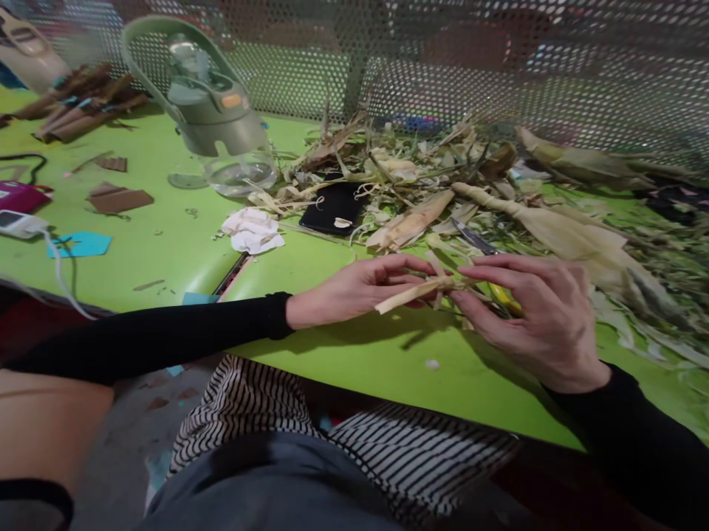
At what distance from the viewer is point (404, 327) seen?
0.903 feet

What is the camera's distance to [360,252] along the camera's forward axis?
0.326 metres

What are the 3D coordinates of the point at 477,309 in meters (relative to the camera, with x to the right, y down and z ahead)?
(0.100, 0.048, 0.217)

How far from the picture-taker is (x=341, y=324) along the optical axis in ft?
0.853

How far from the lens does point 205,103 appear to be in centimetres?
21.5

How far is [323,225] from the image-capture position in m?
0.333

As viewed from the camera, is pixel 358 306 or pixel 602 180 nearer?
pixel 358 306

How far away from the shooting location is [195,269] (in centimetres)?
26.5

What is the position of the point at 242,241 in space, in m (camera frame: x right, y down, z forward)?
(-0.148, -0.041, 0.286)

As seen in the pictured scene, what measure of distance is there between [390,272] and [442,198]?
0.214 metres

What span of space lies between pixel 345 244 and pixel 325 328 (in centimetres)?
15.0

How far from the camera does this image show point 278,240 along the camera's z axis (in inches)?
12.15

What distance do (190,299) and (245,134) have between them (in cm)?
27.5

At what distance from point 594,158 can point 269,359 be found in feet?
2.038

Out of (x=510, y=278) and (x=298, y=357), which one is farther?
(x=298, y=357)

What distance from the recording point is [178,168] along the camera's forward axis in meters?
0.360

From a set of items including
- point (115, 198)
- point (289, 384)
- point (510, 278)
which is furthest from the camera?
point (289, 384)

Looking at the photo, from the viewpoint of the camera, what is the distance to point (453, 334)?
0.926 feet

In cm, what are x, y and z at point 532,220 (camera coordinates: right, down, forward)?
(23.9, -8.2, 36.8)

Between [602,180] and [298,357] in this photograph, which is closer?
[298,357]

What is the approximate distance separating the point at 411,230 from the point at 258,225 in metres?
0.211

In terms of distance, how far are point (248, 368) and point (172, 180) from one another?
458 mm

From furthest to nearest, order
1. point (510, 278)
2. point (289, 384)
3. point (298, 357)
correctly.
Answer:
point (289, 384) > point (298, 357) > point (510, 278)
